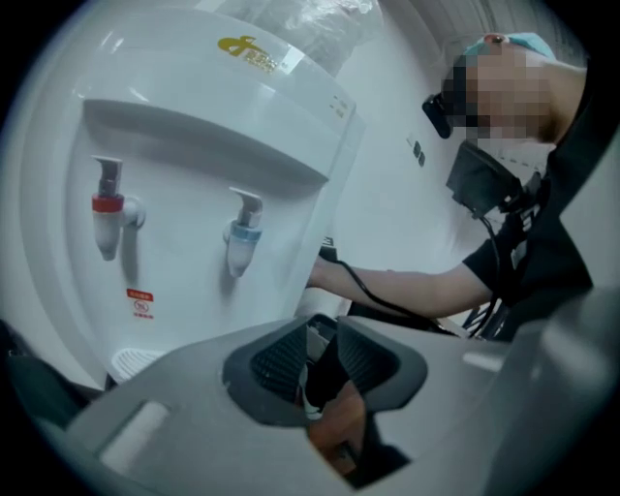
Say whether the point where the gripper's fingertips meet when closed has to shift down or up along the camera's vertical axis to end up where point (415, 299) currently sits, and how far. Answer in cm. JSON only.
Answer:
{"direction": "down", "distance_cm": 4.5}

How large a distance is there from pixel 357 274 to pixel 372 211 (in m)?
0.504

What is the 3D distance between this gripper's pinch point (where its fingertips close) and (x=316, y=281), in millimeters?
190

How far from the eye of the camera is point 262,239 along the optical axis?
16.2cm

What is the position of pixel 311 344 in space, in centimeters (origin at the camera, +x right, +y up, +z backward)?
(-1.7, -47.0, -62.8)

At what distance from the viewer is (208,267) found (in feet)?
0.462

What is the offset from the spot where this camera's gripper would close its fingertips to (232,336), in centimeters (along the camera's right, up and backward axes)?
(-5.6, 0.1, 4.0)

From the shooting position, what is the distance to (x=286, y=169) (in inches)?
5.28

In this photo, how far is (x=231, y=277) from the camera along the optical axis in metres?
0.158

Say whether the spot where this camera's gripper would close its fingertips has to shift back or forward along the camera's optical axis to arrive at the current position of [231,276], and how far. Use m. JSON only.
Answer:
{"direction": "forward", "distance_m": 0.048}

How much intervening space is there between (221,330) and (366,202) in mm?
676

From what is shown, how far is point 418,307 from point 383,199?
0.607 metres

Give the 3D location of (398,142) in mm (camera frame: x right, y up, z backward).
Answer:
(445, 556, -621)

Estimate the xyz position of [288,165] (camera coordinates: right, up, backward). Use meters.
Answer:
(-0.026, 0.078, -0.128)

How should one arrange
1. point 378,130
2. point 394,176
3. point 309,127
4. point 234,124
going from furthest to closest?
point 394,176, point 378,130, point 309,127, point 234,124

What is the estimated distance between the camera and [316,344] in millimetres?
616

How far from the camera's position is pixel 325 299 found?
773mm

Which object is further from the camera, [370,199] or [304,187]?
[370,199]

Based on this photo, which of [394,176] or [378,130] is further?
[394,176]

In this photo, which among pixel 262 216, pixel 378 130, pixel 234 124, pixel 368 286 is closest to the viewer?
pixel 234 124

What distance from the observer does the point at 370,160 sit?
0.563 m

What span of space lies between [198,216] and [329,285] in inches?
9.69

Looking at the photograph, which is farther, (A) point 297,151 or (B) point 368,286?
(B) point 368,286

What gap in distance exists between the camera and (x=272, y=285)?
0.186 m

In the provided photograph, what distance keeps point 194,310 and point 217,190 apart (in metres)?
0.147

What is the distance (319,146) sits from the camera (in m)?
0.123
